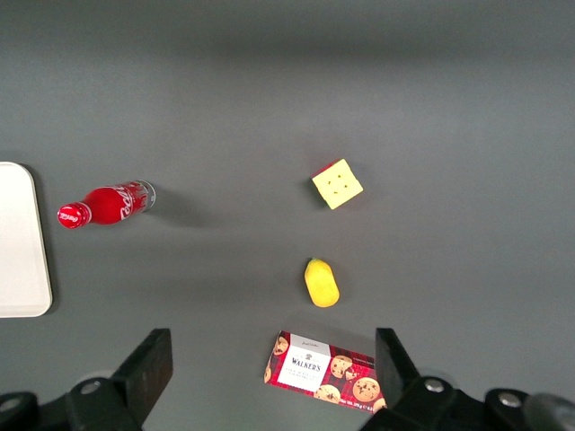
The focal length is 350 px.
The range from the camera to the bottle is 0.418 metres.
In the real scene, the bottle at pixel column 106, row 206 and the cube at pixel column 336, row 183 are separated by 0.313 metres, point to point.
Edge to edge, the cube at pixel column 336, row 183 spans 0.055 metres.
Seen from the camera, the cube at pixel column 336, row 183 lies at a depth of 0.523 metres.
